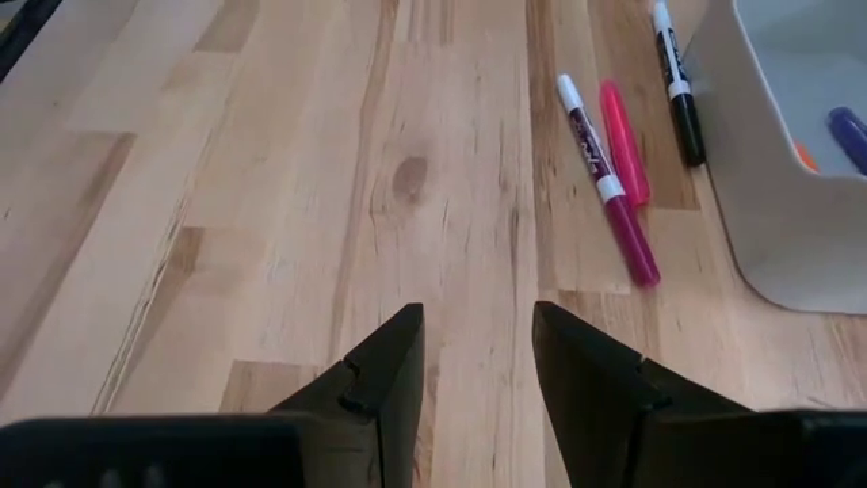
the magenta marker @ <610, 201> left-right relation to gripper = Right.
